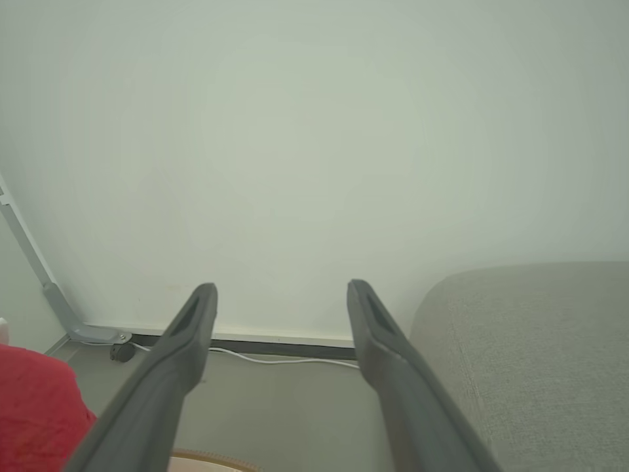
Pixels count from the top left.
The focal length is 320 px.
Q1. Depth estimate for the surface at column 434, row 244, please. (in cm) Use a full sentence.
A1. The depth of the surface at column 434, row 244 is 61.8 centimeters.

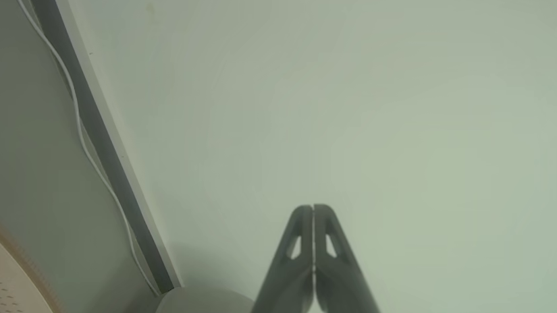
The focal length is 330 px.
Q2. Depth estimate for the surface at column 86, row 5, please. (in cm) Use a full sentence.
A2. The depth of the surface at column 86, row 5 is 60.1 centimeters.

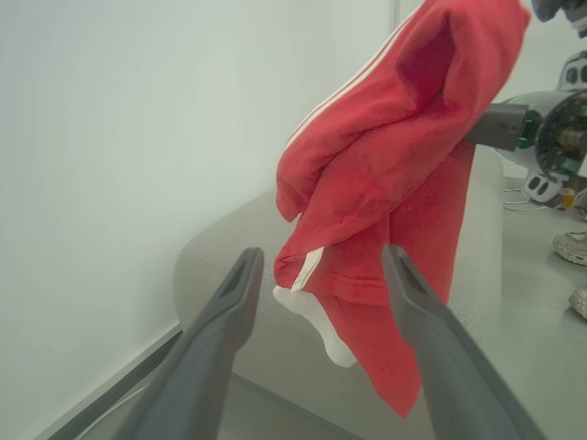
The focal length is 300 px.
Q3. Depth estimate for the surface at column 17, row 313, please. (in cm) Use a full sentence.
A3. The depth of the surface at column 17, row 313 is 48.9 centimeters.

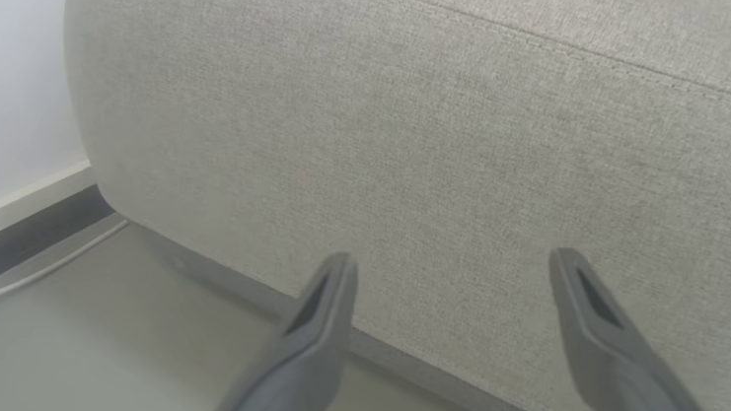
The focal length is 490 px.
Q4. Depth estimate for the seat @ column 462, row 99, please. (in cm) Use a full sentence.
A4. The depth of the seat @ column 462, row 99 is 23.3 centimeters.

